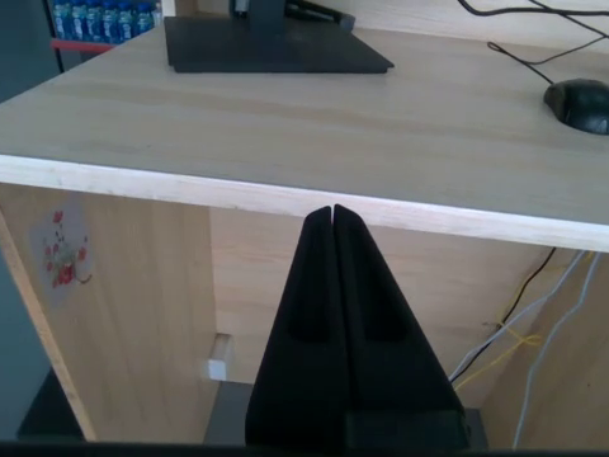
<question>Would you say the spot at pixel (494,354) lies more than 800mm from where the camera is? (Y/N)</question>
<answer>Y</answer>
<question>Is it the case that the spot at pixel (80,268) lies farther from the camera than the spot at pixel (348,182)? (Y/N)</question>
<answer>Y</answer>
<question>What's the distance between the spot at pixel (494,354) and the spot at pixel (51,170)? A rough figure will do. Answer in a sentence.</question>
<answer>The spot at pixel (494,354) and the spot at pixel (51,170) are 994mm apart.</answer>
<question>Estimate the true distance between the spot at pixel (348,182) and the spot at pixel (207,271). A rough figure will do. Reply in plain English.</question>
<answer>Straight-line distance, the spot at pixel (348,182) to the spot at pixel (207,271): 594mm.</answer>
